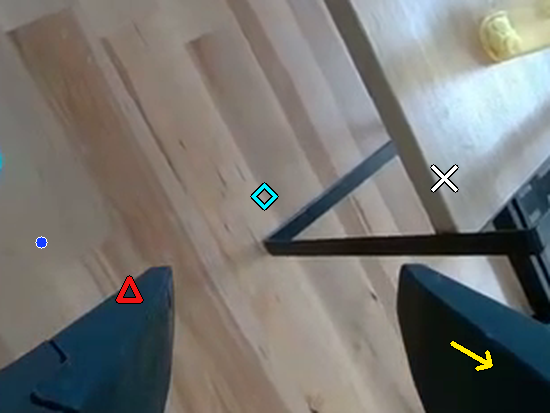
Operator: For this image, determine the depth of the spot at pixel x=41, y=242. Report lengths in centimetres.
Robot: 28.6
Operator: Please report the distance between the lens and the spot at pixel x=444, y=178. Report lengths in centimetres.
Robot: 24.0
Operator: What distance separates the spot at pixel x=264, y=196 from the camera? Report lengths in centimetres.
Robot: 36.7
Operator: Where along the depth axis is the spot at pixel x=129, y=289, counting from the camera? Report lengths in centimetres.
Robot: 9.4
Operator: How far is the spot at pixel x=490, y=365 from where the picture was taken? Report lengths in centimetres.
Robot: 7.7
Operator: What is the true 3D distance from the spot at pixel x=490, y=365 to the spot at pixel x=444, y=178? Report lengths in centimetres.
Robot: 17.1
